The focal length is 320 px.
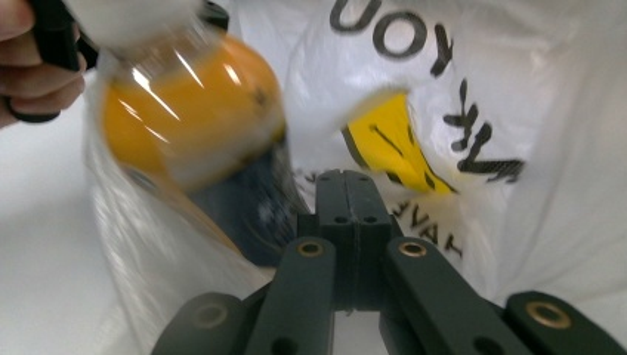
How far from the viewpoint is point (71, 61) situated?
15.6 centimetres

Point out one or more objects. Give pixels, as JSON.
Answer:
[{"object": "bottle", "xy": [192, 117]}, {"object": "bag", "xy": [518, 89]}]

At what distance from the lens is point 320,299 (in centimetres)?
5.6

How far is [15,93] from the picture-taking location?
0.563 ft

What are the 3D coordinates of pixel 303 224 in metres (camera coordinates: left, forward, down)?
(0.003, 0.091, 0.013)

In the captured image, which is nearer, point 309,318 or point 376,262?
point 309,318

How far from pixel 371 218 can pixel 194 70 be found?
0.234ft

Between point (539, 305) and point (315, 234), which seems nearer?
point (539, 305)

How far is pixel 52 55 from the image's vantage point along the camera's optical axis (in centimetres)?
15.1

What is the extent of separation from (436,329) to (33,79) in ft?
0.721

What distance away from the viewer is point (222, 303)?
0.057 meters

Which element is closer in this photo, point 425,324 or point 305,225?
point 425,324

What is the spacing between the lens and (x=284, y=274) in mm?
62

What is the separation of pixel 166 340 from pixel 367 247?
48 mm

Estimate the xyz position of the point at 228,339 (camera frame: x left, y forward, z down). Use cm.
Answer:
(1.3, 5.0, 2.5)

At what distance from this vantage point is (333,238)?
0.081 m

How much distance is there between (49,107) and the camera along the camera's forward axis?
0.614 feet

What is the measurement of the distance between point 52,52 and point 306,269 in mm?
168
